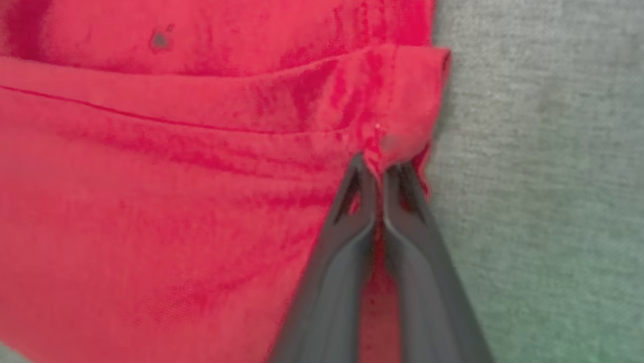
Question: Range to the point at x=260, y=223? Tell me briefly.
Answer: 106 mm, roughly.

Question: Tell me the distance from the viewpoint to the point at x=17, y=326. Answer in a sentence.
Answer: It's 136 mm away.

Question: distance from camera to the point at x=142, y=29? Answer in a sentence.
Answer: The depth is 117 mm.

Question: Less than 40 mm from the camera: is that where the point at x=563, y=240 is? Write 1 for yes and 0 for no.
Answer: 0

Question: How far apart are the point at x=17, y=326 and the point at x=142, y=29 in real space, point to point? Tell me briefly.
Answer: ~100 mm

Question: Check: the point at x=608, y=182 nearer than 30 mm to camera? Write 1 for yes and 0 for no.
Answer: 0

Question: Estimate the camera's range to the point at x=165, y=125. Tell me briefly.
Answer: About 112 mm.

